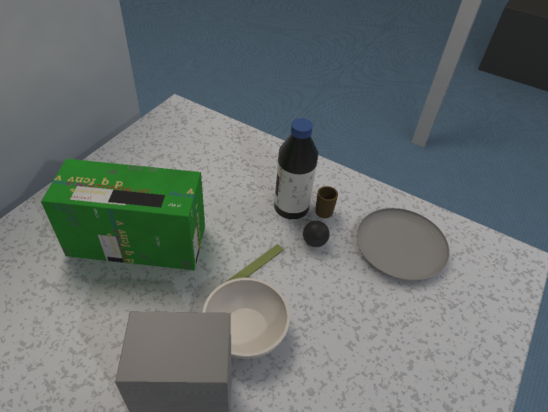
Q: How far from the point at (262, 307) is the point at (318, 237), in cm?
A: 14
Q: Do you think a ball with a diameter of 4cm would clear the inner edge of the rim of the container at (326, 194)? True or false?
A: false
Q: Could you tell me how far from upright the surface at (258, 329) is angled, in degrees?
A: 90
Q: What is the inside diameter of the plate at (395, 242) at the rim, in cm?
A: 14
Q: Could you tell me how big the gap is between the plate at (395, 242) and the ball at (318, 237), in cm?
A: 4
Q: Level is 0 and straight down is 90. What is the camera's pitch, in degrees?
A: 47
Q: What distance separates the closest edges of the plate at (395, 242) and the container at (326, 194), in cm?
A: 5
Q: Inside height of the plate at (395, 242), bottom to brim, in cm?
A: 1
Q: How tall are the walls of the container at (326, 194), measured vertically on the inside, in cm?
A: 4
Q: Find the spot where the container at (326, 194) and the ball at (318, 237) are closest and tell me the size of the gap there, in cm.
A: 3
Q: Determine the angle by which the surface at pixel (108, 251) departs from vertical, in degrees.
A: 0
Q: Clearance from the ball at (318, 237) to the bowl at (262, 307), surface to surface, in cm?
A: 11
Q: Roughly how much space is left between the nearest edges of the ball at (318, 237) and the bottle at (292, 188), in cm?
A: 3
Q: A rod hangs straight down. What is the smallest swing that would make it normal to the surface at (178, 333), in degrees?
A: 0
